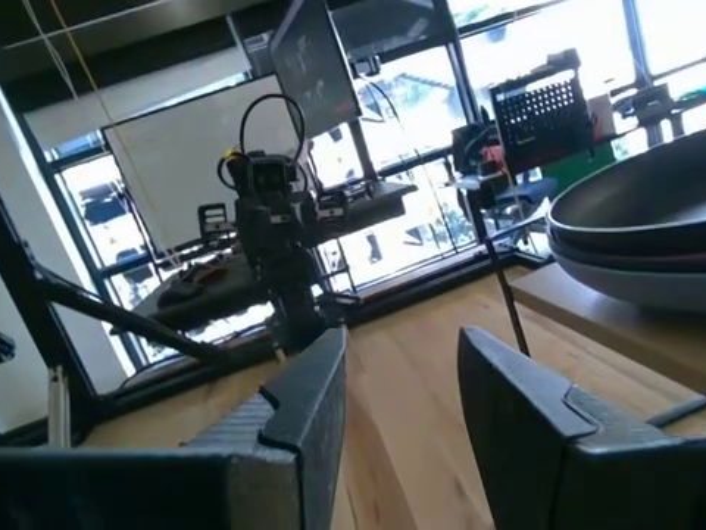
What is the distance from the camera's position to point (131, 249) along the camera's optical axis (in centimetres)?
356.6

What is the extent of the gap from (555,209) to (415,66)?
140.68 inches

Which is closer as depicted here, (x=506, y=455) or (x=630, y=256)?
(x=506, y=455)

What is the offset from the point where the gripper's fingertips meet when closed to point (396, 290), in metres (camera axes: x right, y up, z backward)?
(0.064, -0.026, -0.715)

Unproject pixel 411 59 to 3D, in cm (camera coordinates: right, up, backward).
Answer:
(43.1, 152.0, -351.8)

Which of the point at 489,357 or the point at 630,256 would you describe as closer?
the point at 489,357

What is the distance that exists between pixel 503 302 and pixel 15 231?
711 mm

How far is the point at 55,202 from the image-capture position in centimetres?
343.7

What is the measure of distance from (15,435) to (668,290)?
0.92 meters

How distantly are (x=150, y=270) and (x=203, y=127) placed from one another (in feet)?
3.81

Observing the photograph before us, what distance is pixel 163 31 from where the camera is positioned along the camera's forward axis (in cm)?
331.7

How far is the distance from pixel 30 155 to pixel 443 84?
9.897 ft

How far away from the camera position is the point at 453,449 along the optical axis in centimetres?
41.0

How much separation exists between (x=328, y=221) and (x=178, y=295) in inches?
24.61

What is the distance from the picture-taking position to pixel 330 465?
79mm

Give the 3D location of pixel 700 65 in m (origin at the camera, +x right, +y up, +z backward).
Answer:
(2.082, 1.193, -2.803)

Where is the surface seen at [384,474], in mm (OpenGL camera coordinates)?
(27, -180, -409)

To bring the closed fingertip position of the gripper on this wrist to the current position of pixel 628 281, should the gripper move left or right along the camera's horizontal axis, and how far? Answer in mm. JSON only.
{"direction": "right", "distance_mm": 105}

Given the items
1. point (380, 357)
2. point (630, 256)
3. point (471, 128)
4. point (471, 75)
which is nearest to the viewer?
point (630, 256)

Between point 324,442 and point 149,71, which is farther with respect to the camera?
point 149,71

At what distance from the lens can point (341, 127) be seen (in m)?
1.17

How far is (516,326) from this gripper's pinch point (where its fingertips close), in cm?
24.3

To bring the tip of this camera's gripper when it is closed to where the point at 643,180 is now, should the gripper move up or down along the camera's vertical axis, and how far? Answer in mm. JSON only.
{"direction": "up", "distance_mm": 74}

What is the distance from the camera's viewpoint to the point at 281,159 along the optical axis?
0.62m

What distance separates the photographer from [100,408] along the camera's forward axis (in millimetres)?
743

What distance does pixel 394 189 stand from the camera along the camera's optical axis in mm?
1124

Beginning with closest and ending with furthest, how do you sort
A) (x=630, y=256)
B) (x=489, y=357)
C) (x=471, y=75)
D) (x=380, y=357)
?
1. (x=489, y=357)
2. (x=630, y=256)
3. (x=380, y=357)
4. (x=471, y=75)
